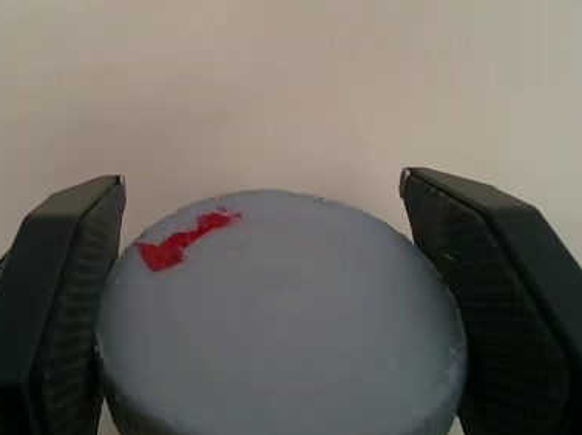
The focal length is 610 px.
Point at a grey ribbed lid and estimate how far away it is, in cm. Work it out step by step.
Position in the image: (283, 364)
Edges: (99, 354), (465, 354)
Size in pixels = 465 − 99 = 366 px
True size ≈ 4.3 cm
Distance = focal length × true size ÷ size in pixels = 610 × 4.3 ÷ 366 = 7.2 cm
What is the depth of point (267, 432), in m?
0.062
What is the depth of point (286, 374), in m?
0.067
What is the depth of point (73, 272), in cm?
6.9
